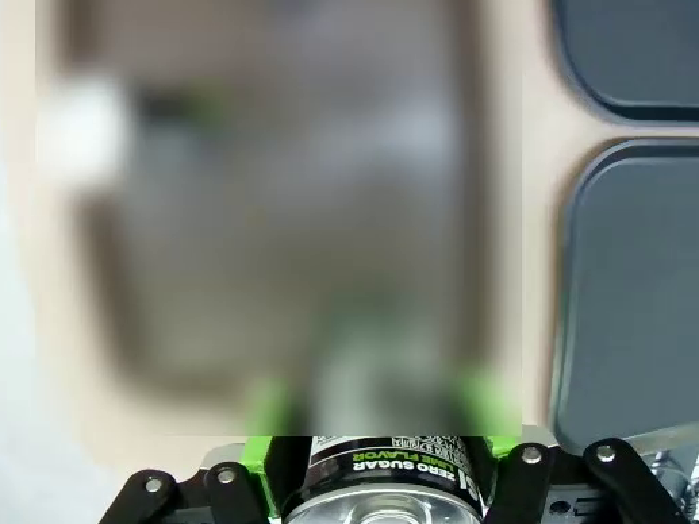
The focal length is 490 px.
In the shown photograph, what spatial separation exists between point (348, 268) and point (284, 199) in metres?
0.06

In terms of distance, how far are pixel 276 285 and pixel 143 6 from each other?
0.22 m

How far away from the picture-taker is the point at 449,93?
0.29 metres

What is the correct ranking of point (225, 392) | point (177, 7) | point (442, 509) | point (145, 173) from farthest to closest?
1. point (225, 392)
2. point (145, 173)
3. point (177, 7)
4. point (442, 509)

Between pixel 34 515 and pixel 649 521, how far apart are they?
0.67 meters

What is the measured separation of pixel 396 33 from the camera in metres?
0.28

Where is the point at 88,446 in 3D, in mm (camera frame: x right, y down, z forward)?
(-256, 182, 411)

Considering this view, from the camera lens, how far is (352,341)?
0.35m

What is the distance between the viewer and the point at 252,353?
35.8 centimetres

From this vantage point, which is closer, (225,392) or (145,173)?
(145,173)

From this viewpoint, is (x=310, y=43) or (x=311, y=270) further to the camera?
(x=311, y=270)

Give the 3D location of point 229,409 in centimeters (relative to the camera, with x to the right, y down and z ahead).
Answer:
(-9.7, 11.9, 37.6)

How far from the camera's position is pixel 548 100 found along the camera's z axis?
29.0cm

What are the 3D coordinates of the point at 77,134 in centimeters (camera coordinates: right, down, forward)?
(-20.2, -9.4, 31.8)

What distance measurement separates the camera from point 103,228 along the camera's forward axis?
334 millimetres

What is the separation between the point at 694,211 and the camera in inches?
11.84

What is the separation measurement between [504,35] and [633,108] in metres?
0.10

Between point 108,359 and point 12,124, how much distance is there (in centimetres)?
21.2

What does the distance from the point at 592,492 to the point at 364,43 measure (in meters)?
0.28

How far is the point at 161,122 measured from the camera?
1.019ft

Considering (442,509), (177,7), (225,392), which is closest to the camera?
(442,509)

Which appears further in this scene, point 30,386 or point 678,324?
point 30,386

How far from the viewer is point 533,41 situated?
0.915 ft
